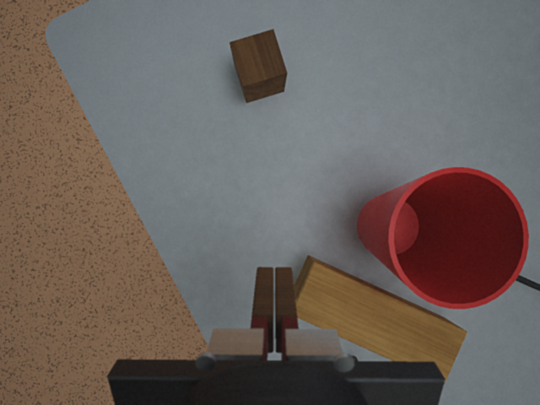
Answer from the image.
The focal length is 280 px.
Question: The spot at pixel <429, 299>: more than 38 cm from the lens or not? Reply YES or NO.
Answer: NO

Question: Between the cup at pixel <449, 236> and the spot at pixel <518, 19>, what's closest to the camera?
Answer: cup at pixel <449, 236>

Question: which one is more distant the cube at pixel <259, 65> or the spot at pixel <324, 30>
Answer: spot at pixel <324, 30>

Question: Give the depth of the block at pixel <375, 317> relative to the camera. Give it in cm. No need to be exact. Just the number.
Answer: 21

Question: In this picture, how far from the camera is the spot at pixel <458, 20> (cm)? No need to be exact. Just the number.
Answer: 25

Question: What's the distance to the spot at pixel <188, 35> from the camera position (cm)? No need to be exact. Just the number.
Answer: 24

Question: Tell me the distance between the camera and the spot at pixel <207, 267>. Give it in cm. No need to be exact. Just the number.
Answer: 24

